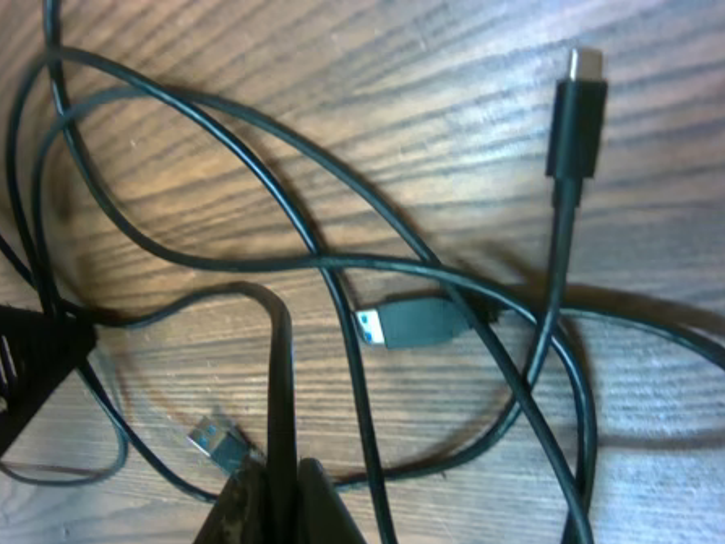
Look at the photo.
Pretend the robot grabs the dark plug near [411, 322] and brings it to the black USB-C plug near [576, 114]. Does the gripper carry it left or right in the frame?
Right
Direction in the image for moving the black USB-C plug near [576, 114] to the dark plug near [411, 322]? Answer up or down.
Down
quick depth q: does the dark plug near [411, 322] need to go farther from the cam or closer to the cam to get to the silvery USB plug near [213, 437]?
Farther
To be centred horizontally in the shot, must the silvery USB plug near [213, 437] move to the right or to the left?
Right
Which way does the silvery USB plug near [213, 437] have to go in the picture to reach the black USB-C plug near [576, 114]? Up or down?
Up
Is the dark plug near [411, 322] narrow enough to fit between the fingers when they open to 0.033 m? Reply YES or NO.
YES
